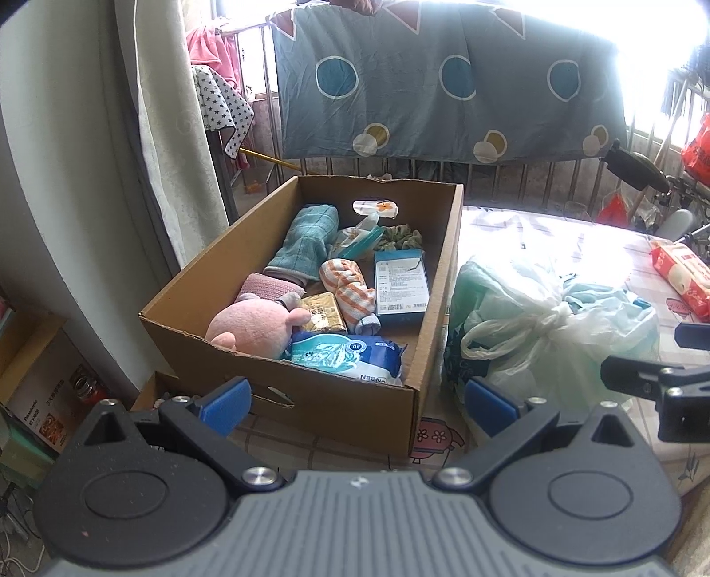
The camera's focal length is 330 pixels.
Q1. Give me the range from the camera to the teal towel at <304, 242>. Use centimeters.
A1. 46.4 centimeters

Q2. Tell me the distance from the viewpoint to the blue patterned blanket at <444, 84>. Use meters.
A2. 1.233 meters

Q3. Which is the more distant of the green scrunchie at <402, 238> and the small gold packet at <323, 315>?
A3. The green scrunchie

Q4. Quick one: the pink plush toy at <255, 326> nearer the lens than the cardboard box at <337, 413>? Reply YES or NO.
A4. NO

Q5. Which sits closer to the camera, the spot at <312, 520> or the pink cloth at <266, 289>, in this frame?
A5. The spot at <312, 520>

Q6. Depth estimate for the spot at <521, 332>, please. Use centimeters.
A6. 25.3 centimeters

